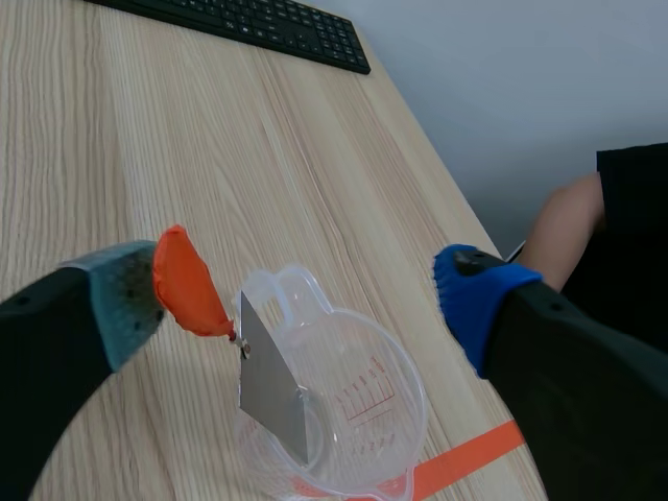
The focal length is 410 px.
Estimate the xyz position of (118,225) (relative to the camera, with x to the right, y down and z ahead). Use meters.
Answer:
(-0.159, -0.016, 0.291)

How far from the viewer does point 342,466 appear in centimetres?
26.8

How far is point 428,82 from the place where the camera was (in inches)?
28.02

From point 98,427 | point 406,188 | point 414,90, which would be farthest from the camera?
point 414,90

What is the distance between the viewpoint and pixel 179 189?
1.093 feet

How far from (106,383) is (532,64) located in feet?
2.333

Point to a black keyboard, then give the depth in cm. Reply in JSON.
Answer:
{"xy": [241, 21], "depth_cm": 49.9}

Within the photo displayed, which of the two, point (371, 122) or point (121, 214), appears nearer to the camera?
point (121, 214)

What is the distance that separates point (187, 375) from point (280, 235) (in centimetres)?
14.2

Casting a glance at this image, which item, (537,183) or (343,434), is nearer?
(343,434)

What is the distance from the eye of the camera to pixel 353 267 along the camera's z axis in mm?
373

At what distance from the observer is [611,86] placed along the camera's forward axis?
63.5 cm

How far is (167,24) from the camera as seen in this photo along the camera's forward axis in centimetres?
44.8

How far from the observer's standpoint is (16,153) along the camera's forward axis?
0.936 feet

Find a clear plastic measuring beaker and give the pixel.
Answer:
(344, 419)

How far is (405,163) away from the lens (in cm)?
51.2

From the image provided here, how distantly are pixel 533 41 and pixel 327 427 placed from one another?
64.3 cm

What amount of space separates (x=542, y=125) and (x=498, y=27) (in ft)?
0.605

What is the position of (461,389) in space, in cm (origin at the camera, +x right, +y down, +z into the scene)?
(10.4, 12.2, 35.0)

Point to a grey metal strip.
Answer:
[269, 381]
